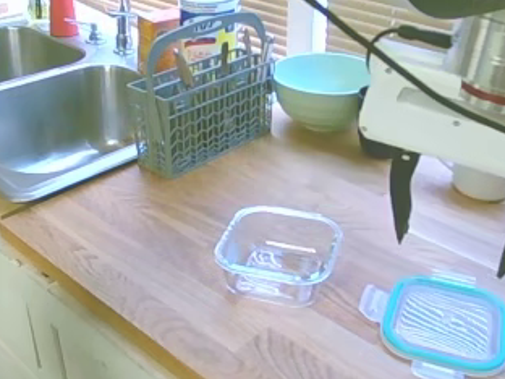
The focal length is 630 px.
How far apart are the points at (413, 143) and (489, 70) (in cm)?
9.7
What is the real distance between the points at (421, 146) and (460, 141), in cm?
3.2
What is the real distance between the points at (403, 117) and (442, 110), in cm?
3.1
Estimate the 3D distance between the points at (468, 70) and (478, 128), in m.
0.06
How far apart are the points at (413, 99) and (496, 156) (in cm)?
7.7
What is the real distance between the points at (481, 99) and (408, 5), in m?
0.12
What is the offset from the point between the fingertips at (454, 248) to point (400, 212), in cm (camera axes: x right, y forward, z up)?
-4.8, -0.4, 3.2
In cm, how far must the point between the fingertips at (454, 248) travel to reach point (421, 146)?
10.9
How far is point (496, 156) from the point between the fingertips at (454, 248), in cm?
10.9
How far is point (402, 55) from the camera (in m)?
0.49
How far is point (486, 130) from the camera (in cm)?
48.0
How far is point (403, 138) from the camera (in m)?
0.52
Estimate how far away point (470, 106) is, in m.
0.48
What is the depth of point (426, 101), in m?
0.49
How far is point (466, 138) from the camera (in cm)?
49.0
